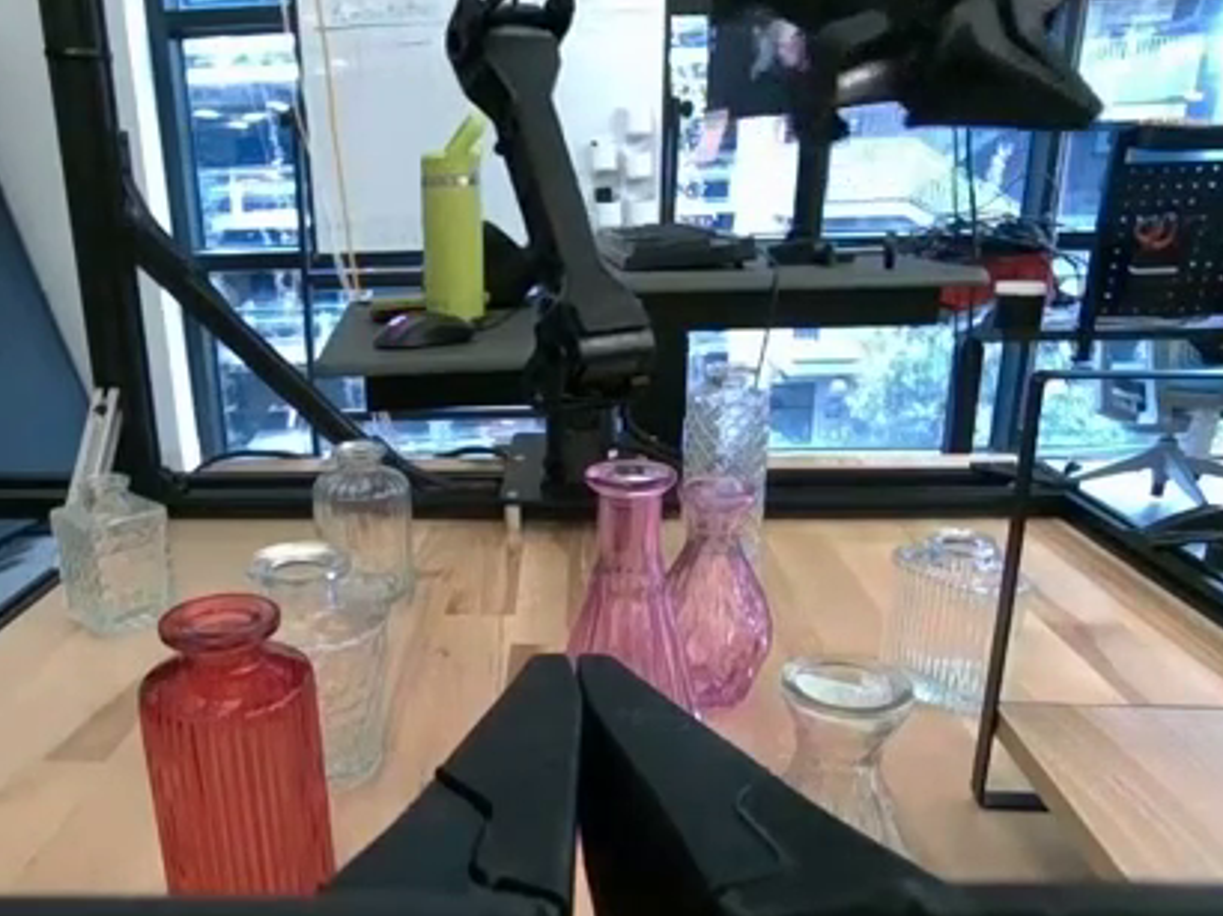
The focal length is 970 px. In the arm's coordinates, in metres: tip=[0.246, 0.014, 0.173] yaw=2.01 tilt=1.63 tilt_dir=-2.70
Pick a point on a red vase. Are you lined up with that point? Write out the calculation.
Red vase: at (225, 702)
Going straight down, the gripper lands: below the picture
Offset right in the picture ≈ -0.087 m
Offset up in the picture ≈ 0.147 m
Picture right, in the arm's axes = (cos(yaw), sin(yaw)) = (cos(2.01), sin(2.01)) = (-0.425, 0.905)
Picture up, in the arm's axes = (-sin(yaw), cos(yaw)) = (-0.905, -0.425)
Move = offset right × picture right + offset up × picture up = -0.087 × (-0.425, 0.905) + 0.147 × (-0.905, -0.425) = (-0.096, -0.141) m
Goal = tip + move = (0.246, 0.014) + (-0.096, -0.141) = (0.150, -0.127) m
Length of the move = √((-0.096)² + (-0.141)²) = 0.171 m
Lined up (within 0.02 m)? 0.171 ≥ 0.02, so no
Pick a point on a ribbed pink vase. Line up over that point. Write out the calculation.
Ribbed pink vase: at (624, 628)
Going straight down, the gripper lands: below the picture
Offset right in the picture ≈ 0.041 m
Offset up in the picture ≈ 0.256 m
Picture right, in the arm's axes = (cos(yaw), sin(yaw)) = (cos(2.01), sin(2.01)) = (-0.425, 0.905)
Picture up, in the arm's axes = (-sin(yaw), cos(yaw)) = (-0.905, -0.425)
Move = offset right × picture right + offset up × picture up = 0.041 × (-0.425, 0.905) + 0.256 × (-0.905, -0.425) = (-0.249, -0.072) m
Goal = tip + move = (0.246, 0.014) + (-0.249, -0.072) = (-0.003, -0.058) m
Length of the move = √((-0.249)² + (-0.072)²) = 0.259 m
Lined up already (within 0.02 m)? 0.259 ≥ 0.02, so no
